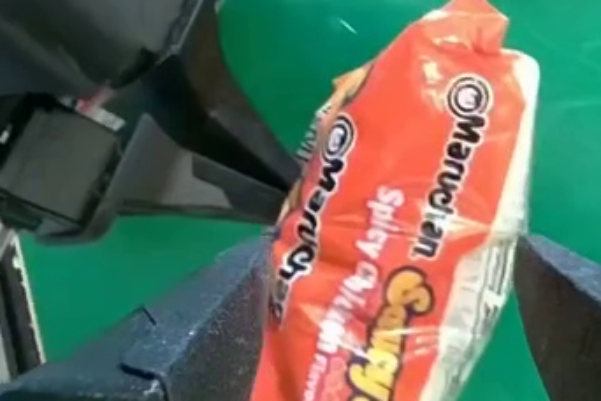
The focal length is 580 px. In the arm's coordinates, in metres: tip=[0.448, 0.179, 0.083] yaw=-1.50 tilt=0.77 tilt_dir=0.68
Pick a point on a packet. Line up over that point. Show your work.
Packet: at (403, 217)
Going straight down, the gripper lands at: (425, 274)
Gap right in the image ≈ -0.004 m
Gap up in the image ≈ 0.012 m
Image right, in the arm's axes = (cos(yaw), sin(yaw)) = (cos(-1.50), sin(-1.50)) = (0.071, -0.997)
Image up, in the arm's axes = (-sin(yaw), cos(yaw)) = (0.997, 0.071)
Move = gap right × image right + gap up × image up = -0.004 × (0.071, -0.997) + 0.012 × (0.997, 0.071) = (0.012, 0.005) m
New position = tip + move = (0.448, 0.179) + (0.012, 0.005) = (0.460, 0.184) m
Length of the move = √(0.012² + 0.005²) = 0.013 m
Lined up before the move (within 0.02 m)? 0.013 < 0.02, so yes
